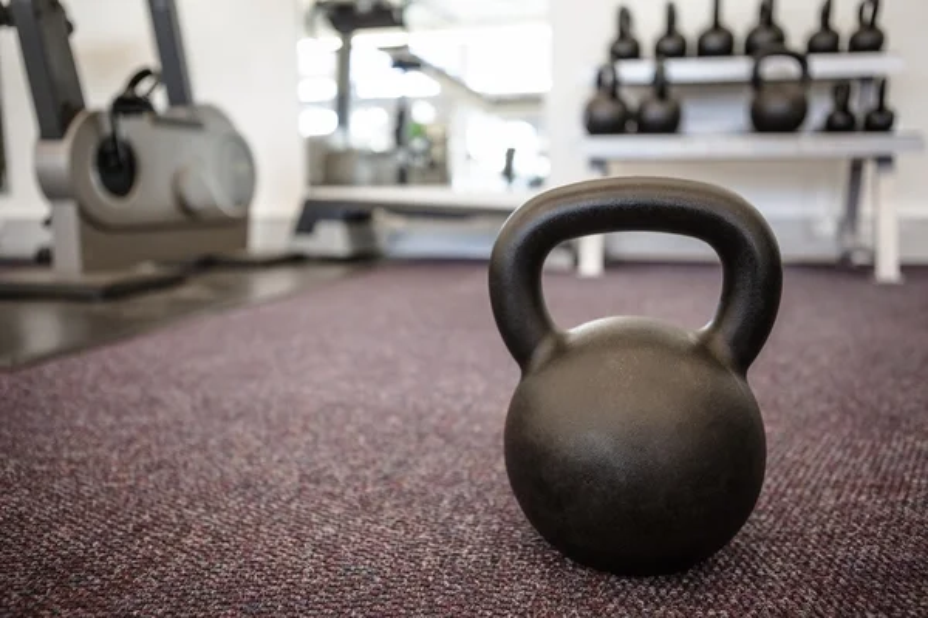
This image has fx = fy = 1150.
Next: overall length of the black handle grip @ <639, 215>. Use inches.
I make the black handle grip @ <639, 215> about 7.6 inches.

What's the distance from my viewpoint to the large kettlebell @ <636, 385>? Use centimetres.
76.9 centimetres from the camera.

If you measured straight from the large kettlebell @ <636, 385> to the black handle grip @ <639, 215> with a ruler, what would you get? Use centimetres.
approx 11.4 centimetres

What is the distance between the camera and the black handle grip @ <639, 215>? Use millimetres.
Estimated at 775 millimetres.

